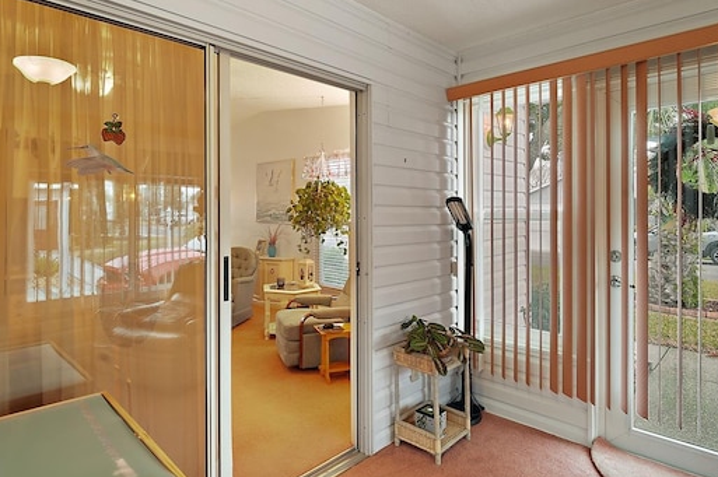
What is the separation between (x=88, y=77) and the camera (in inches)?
58.6

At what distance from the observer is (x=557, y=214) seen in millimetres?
2704

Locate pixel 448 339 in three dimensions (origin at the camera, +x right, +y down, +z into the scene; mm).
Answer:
(531, 600, 2617)

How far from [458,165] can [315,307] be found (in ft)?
7.16

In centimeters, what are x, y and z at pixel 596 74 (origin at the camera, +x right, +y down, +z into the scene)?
(139, -97, 254)

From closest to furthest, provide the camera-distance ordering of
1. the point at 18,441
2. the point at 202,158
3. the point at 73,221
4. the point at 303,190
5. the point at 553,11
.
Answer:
the point at 18,441, the point at 73,221, the point at 202,158, the point at 553,11, the point at 303,190

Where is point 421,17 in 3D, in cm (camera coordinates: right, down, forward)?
(38, -136, 259)

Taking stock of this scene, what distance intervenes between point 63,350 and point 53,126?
0.79 m

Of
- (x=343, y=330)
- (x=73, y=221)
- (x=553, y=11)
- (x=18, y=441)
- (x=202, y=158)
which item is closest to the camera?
(x=18, y=441)

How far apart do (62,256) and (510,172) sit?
2.55 meters

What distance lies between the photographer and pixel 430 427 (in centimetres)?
265

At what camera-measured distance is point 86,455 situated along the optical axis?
1074 millimetres

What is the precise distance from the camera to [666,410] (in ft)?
8.04

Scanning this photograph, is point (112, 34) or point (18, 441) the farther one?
point (112, 34)

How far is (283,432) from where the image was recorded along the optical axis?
2781mm

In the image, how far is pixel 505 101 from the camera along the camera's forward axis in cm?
287

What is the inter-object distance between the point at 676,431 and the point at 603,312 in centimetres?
69

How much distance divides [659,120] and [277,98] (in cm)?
377

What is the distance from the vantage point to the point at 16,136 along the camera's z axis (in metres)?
1.33

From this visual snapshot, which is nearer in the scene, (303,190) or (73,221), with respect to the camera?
(73,221)

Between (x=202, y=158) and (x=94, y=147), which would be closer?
(x=94, y=147)

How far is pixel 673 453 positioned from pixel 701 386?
44 cm

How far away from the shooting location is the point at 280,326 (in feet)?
13.0
